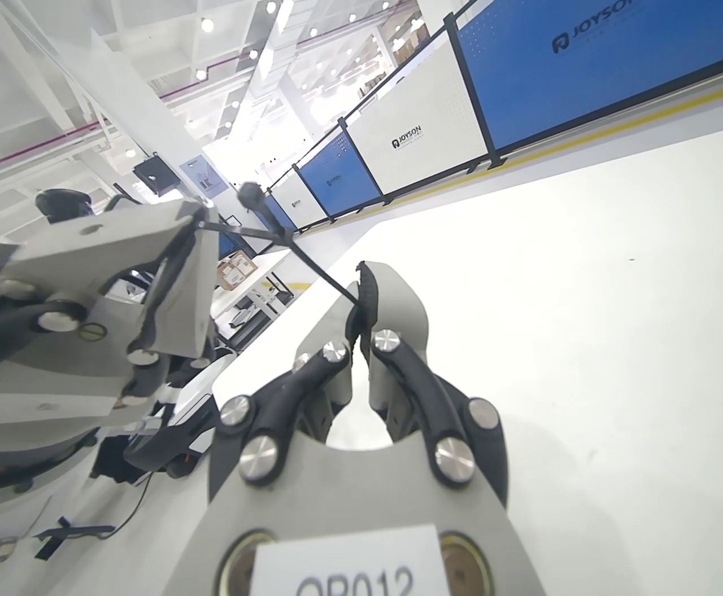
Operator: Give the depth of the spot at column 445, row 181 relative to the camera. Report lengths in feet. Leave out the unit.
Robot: 8.2
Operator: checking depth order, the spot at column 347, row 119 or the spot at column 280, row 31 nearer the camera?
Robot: spot at column 347, row 119
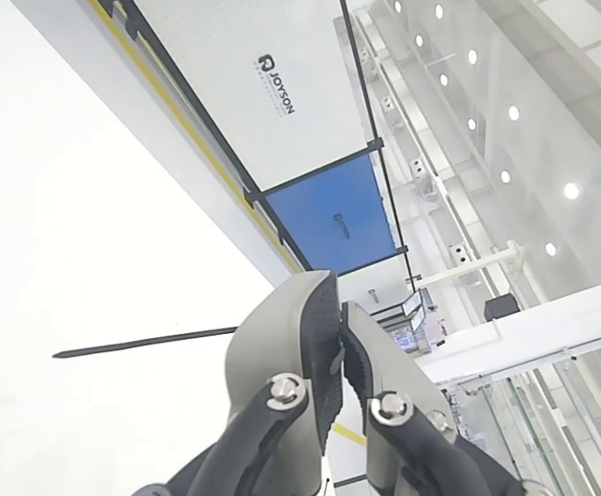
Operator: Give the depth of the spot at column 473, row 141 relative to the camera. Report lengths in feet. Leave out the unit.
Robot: 16.0
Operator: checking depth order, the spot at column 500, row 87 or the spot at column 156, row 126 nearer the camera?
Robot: spot at column 156, row 126
